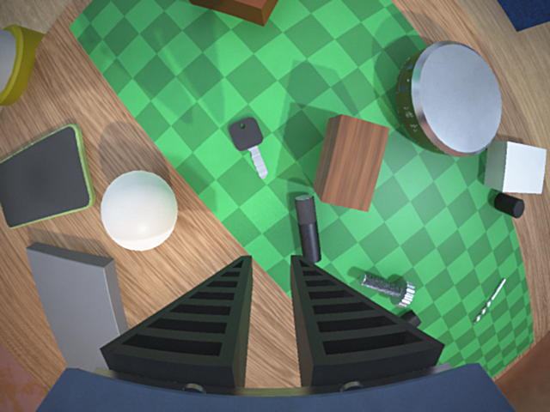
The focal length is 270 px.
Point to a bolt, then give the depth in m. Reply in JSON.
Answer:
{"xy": [397, 291], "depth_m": 0.204}

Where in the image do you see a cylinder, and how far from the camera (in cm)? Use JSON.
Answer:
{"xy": [509, 205], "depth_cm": 17.7}

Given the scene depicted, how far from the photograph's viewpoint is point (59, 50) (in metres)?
0.171

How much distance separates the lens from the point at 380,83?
0.585ft

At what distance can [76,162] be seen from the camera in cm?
19.0

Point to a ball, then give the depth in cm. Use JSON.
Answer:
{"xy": [138, 210], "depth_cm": 15.4}

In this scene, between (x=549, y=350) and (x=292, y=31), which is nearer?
(x=292, y=31)

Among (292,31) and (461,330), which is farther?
(461,330)

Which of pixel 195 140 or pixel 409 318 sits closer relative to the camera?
pixel 195 140

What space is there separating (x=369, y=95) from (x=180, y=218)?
17.2cm

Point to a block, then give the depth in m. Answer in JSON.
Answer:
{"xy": [350, 162], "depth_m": 0.151}

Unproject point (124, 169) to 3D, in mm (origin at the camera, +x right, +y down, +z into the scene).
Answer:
(-124, -30, 200)

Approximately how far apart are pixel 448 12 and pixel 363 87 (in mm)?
117

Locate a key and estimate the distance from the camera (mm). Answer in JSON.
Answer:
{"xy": [249, 142], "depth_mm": 189}

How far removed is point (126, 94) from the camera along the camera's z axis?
0.183 metres

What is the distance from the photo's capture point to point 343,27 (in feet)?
0.551

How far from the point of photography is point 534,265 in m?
0.218

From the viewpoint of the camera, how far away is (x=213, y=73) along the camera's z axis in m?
0.179

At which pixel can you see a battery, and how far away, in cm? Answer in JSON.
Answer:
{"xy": [308, 227], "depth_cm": 19.2}

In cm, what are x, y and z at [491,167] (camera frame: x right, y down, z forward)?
(18.7, -3.3, 18.3)

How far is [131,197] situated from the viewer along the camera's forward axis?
0.502 feet

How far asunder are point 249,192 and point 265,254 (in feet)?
0.167

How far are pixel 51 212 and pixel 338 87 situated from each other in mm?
278
